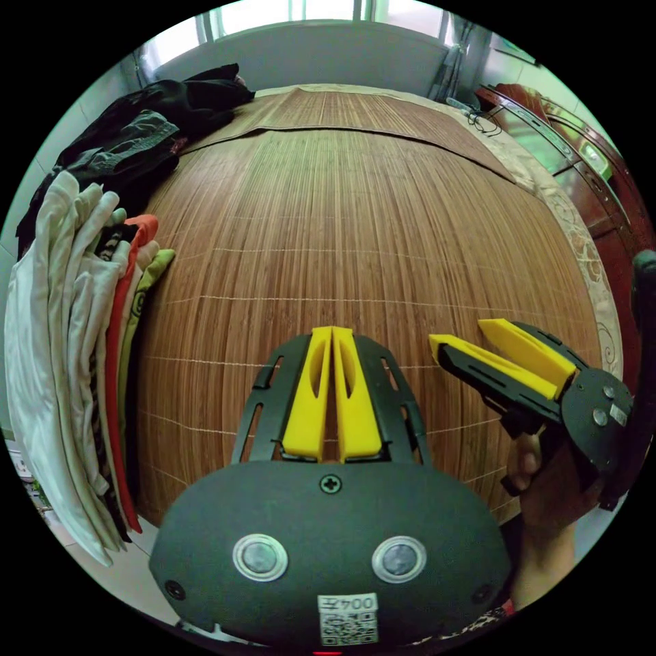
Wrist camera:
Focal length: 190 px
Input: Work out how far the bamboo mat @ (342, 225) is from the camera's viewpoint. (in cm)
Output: ~29.0 centimeters
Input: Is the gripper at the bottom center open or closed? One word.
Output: Closed
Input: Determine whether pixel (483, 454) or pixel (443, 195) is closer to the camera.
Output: Pixel (483, 454)
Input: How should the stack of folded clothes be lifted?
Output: Support it from underneath
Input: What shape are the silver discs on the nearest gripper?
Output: The silver discs are round.
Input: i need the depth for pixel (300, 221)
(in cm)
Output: ~29.0 centimeters
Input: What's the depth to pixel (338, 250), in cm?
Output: ~27.8 centimeters
